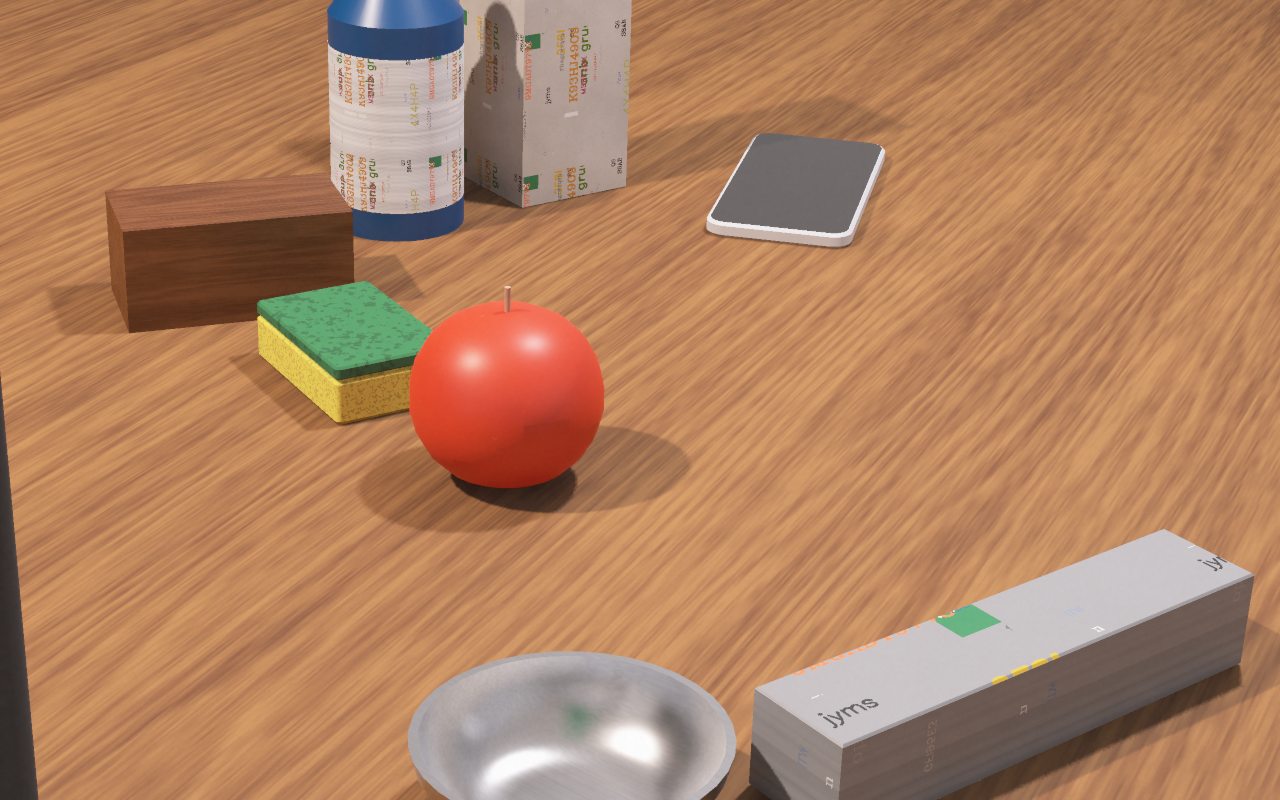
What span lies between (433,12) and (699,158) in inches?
8.90

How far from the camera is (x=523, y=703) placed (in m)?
0.756

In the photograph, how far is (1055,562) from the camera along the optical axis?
0.892 m

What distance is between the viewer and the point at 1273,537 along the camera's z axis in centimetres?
91.7

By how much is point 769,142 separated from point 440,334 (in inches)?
17.84

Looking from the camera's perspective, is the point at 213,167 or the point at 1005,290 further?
the point at 213,167

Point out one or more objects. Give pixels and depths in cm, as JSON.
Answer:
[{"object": "phone", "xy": [798, 191], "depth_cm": 124.8}, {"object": "block", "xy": [224, 248], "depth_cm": 106.4}]

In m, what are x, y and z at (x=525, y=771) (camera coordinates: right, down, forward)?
(-0.037, 0.119, 0.744)

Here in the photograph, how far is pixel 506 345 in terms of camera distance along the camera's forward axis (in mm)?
898

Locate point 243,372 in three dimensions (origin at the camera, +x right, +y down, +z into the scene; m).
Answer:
(-0.175, -0.012, 1.030)

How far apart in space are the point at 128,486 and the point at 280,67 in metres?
0.582

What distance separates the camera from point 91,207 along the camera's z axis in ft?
3.985

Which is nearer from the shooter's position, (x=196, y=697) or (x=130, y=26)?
(x=196, y=697)

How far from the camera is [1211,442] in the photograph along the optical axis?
0.996 meters

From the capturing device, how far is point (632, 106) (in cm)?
140.4

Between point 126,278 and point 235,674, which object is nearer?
point 235,674

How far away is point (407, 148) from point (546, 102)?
0.299 feet

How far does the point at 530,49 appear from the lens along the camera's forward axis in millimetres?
1200
